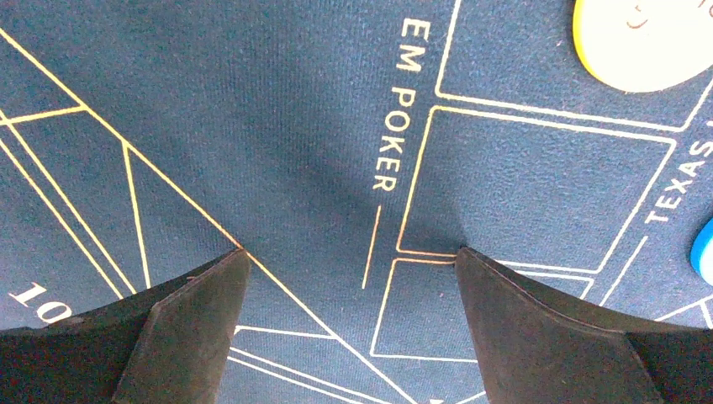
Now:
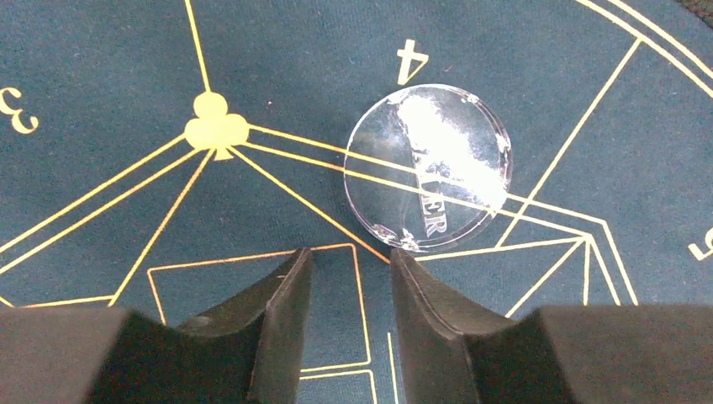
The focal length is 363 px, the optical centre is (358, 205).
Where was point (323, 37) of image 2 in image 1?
out of view
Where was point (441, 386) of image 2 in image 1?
on the gripper
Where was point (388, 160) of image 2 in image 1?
out of view
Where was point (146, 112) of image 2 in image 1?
out of view
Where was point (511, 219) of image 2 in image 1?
out of view
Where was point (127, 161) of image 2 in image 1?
out of view
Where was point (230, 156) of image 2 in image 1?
out of view
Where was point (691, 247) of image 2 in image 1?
out of view
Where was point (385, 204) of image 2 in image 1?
out of view
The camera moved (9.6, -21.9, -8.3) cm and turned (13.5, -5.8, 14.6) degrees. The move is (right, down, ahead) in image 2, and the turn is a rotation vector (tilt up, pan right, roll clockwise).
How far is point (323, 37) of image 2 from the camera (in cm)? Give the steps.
Match in image 1: out of view, so can't triangulate
Depth by eye: about 12.9 cm
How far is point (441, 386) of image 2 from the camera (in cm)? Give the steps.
Match in image 1: it moves with the camera, so can't triangulate
Depth by eye: about 6.5 cm
